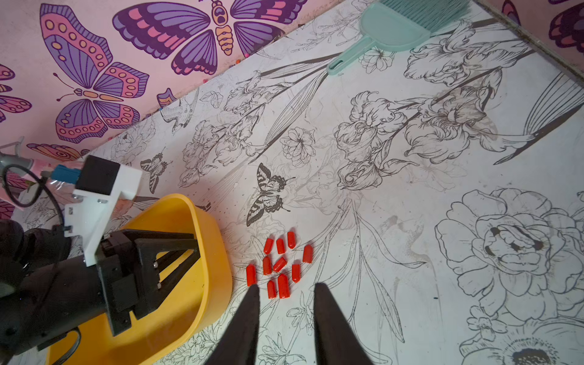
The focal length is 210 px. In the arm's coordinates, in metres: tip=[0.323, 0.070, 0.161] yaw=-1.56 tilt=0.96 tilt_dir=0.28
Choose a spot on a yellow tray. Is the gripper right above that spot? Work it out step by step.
Yellow tray: at (191, 303)
Where the gripper would land: (338, 289)
Offset right in the image ≈ -0.197 m
Offset up in the image ≈ -0.018 m
Image right, in the arm's axes = (cos(yaw), sin(yaw)) = (cos(-1.56), sin(-1.56)) = (0.011, -1.000)
Image up, in the arm's axes = (-sin(yaw), cos(yaw)) = (1.000, 0.011)
Move = offset right × image right + offset up × image up = -0.197 × (0.011, -1.000) + (-0.018) × (1.000, 0.011) = (-0.020, 0.197) m
Target = tip + move = (0.323, 0.070) + (-0.020, 0.197) = (0.303, 0.267) m
Distance to move = √((-0.020)² + 0.197²) = 0.198 m
Lined up (within 0.02 m)? 0.198 ≥ 0.02, so no
